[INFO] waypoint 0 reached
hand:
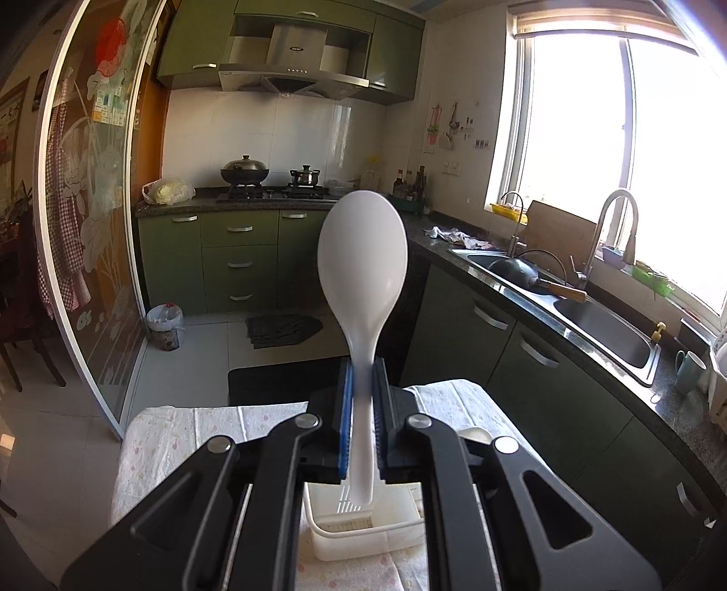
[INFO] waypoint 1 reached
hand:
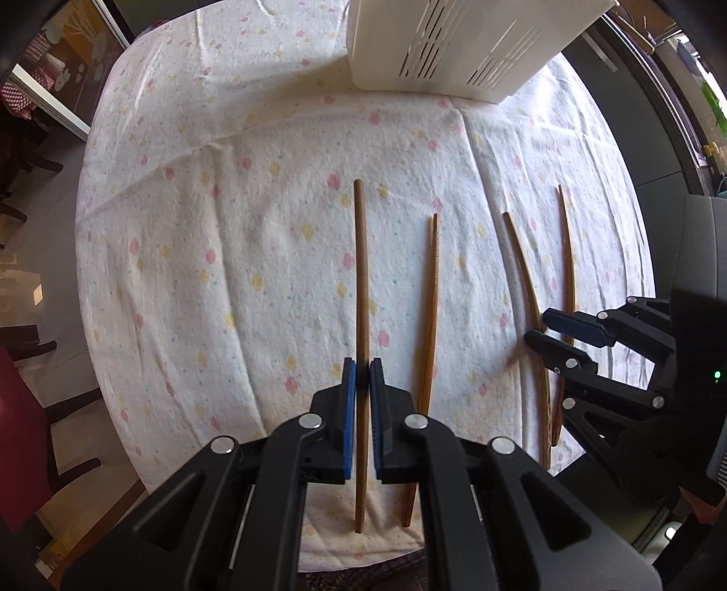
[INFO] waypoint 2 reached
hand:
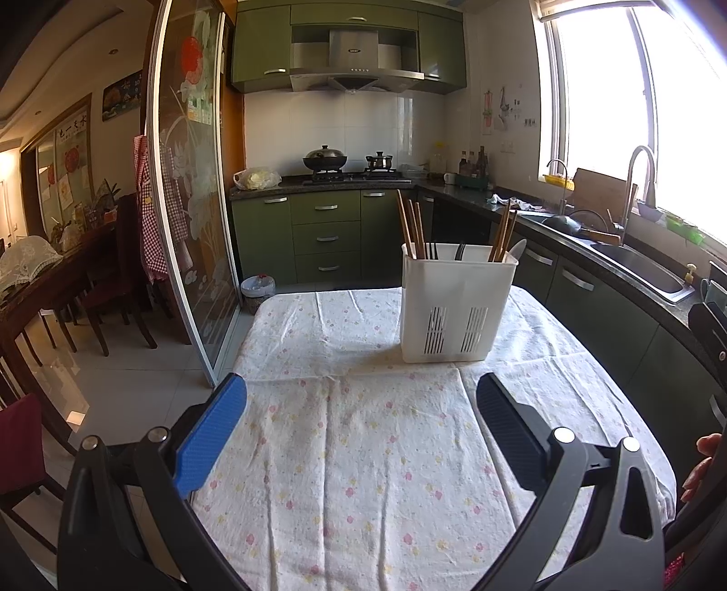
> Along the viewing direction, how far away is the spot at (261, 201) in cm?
169.2 cm.
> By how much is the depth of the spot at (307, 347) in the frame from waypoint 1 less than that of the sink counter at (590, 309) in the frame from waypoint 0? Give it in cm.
59.0 cm.
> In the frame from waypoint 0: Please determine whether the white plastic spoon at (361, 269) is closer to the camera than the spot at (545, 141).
Yep.
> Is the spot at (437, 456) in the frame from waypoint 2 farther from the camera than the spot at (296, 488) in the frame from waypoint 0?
Yep.
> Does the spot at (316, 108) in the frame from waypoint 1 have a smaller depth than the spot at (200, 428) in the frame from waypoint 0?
Yep.
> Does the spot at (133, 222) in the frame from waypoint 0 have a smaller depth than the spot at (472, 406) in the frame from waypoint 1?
Nope.
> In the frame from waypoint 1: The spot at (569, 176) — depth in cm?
18.6 cm.
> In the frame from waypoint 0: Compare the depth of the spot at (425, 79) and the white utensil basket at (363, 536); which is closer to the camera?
The white utensil basket at (363, 536).
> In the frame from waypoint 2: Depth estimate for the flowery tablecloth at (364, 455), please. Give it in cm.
26.2 cm.
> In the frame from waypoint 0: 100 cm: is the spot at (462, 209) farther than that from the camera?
Yep.
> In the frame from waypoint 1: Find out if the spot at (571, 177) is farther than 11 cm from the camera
Yep.
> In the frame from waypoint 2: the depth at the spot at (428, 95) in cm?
197.3 cm.
